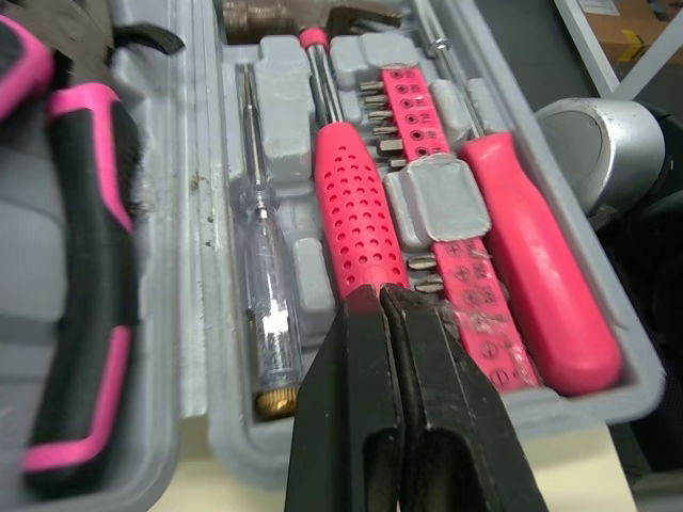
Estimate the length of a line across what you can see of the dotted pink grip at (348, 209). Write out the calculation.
Actual size ≈ 2.0 cm
Endpoints: (322, 216), (386, 200)
Apparent size = sqrt((386 - 322)^2 + (216 - 200)^2) = 66 px
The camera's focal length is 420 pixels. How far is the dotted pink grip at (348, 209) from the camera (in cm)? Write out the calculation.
Depth = focal length * actual size / apparent size = 420 * 2.0 / 66 = 12.7 cm
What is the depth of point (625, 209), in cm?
25.3
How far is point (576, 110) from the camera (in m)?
0.260
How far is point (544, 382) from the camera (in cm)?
11.5
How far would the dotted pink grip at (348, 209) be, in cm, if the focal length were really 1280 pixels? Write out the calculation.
Depth = focal length * actual size / apparent size = 1280 * 2.0 / 66 = 38.8 cm
